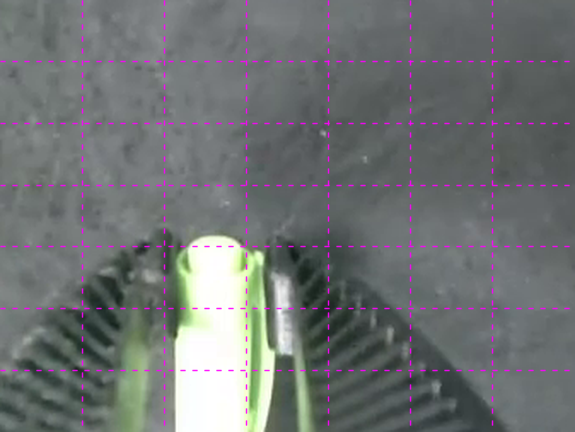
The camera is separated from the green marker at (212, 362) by 127 millimetres.
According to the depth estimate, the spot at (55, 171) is 134 millimetres from the camera.
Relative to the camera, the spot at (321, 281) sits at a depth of 118 millimetres.
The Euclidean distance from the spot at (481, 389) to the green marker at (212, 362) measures 60 millimetres.
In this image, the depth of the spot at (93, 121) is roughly 130 millimetres.
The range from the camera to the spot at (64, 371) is 96 millimetres.
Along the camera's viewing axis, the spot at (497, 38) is 122 millimetres out.
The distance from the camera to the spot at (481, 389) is 157 millimetres.
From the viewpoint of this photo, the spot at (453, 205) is 137 millimetres away.
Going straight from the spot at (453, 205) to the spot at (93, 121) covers 64 millimetres.
